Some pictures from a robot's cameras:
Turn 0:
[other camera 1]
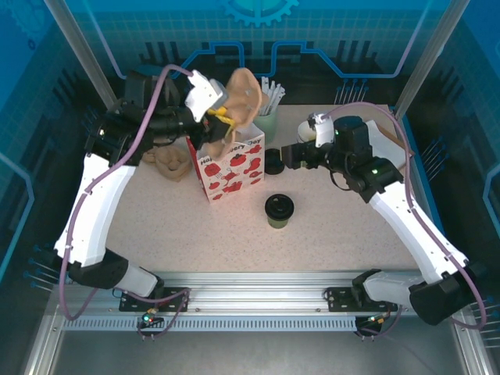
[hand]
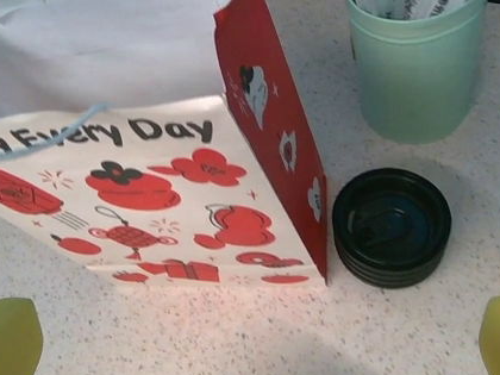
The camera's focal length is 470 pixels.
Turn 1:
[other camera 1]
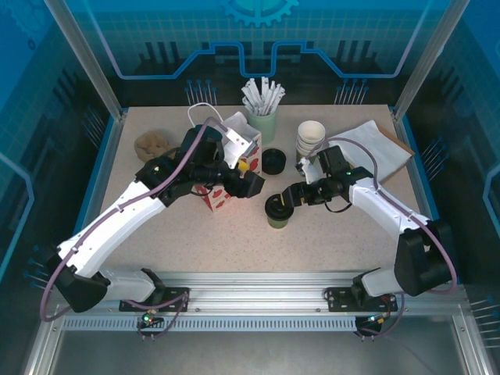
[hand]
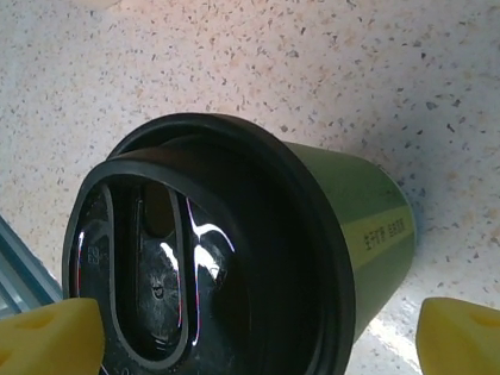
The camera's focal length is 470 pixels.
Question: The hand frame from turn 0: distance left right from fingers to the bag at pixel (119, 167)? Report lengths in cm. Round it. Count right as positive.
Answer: -8

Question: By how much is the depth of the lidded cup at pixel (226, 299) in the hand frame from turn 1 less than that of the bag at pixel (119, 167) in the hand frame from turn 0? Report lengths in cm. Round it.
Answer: 16

